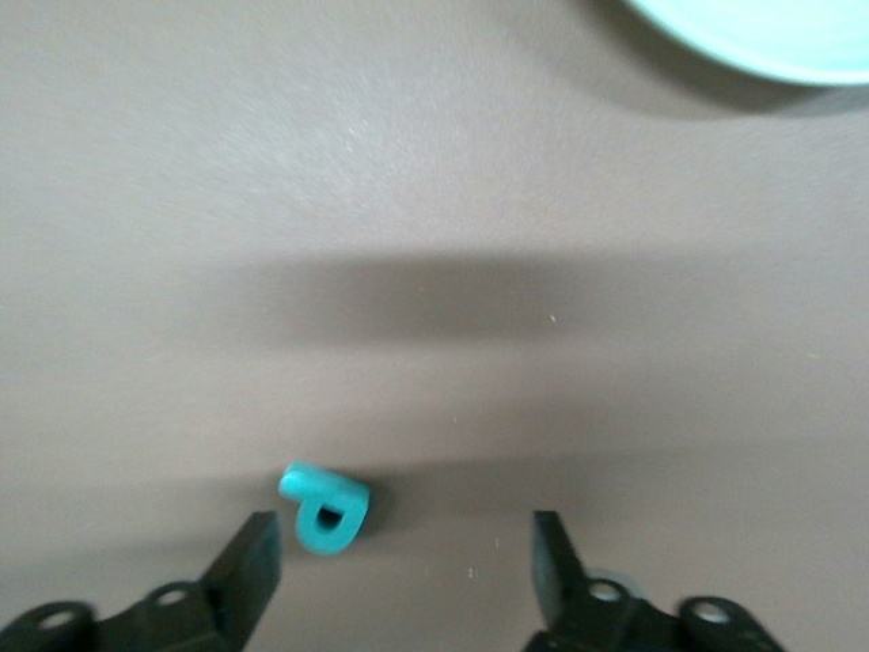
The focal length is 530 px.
To aim at the blue plate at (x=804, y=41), where should the TCP go, across and up or down in millimetres? Return JSON. Use signs: + is right and up.

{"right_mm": 117, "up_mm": 147}

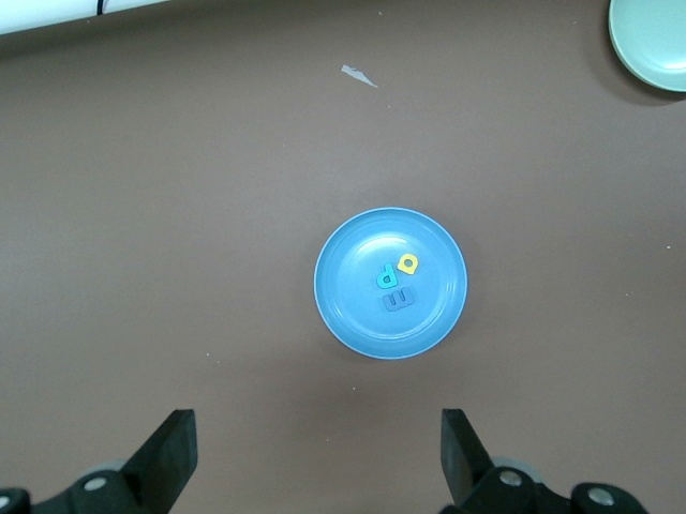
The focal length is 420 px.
To aim at the blue plate at (x=391, y=270), where should the TCP go, across and up or down in millimetres? Return JSON. Count right and up as positive.

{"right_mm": 69, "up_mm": 17}

